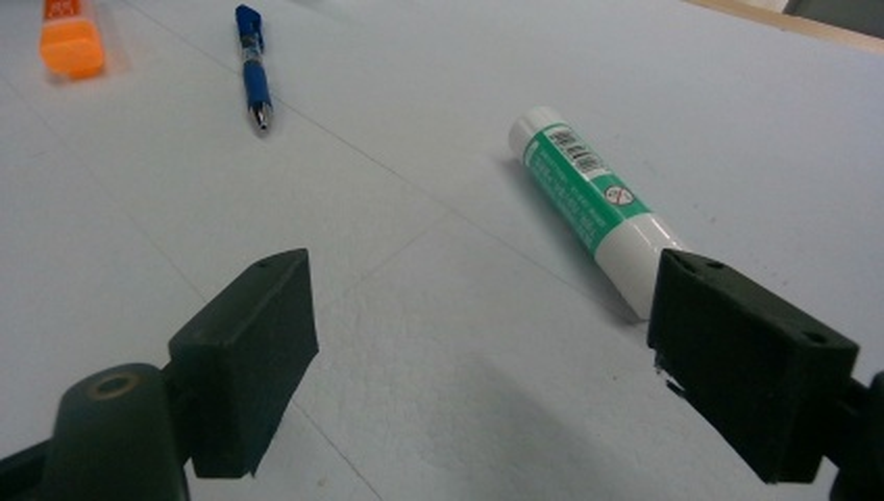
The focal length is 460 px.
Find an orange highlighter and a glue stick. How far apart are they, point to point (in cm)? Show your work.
Orange highlighter: at (71, 51), depth ~ 23.9 cm
Glue stick: at (624, 234), depth ~ 15.0 cm
Gap across the image ~ 27.6 cm
Depth gap = 23.9 - 15.0 = 8.9 cm
Total distance = sqrt(gap across the image**2 + depth gap**2) = sqrt(27.6**2 + 8.9**2) = 29.0 cm
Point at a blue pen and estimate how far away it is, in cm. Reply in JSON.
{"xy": [255, 92], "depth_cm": 22.5}
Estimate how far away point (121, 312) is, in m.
0.15
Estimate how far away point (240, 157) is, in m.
0.21
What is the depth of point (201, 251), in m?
0.17
